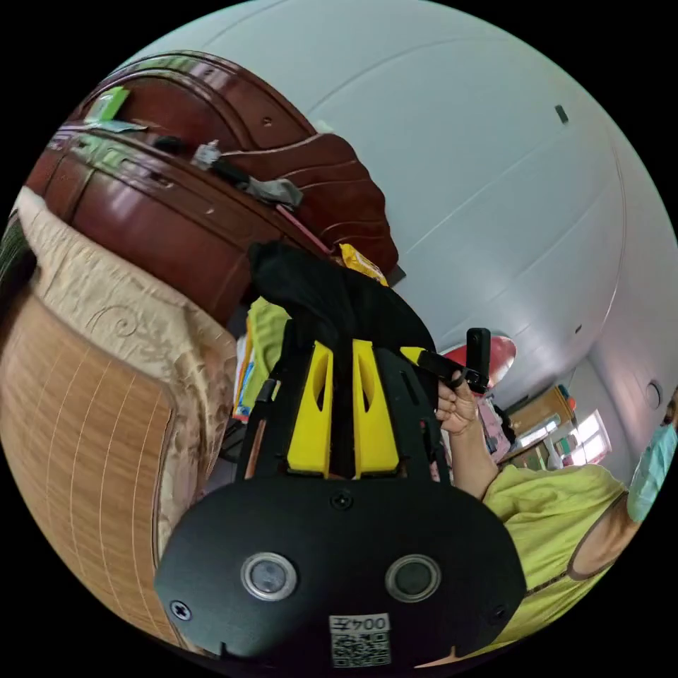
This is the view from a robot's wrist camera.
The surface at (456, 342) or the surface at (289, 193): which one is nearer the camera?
the surface at (289, 193)

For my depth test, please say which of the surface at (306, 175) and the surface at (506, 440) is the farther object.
the surface at (506, 440)

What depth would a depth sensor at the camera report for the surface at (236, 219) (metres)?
0.389 meters

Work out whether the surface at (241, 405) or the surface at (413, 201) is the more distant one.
the surface at (413, 201)

